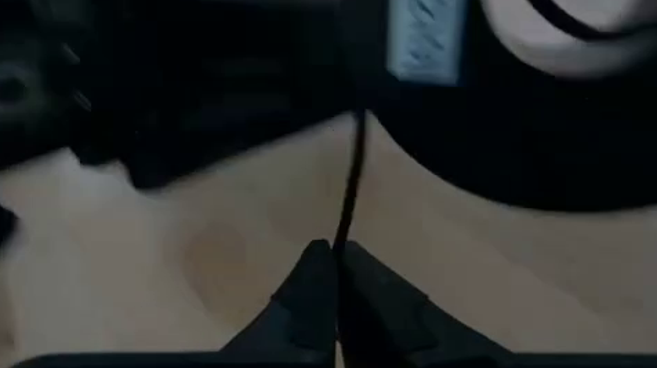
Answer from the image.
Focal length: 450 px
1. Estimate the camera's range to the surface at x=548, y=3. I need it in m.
0.214
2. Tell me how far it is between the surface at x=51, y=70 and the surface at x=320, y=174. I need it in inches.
5.1
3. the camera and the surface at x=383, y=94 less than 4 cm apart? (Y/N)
N
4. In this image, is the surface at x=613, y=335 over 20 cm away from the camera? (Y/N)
N
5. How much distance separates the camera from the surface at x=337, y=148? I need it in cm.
21.0
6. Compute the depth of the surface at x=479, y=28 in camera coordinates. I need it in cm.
9.2
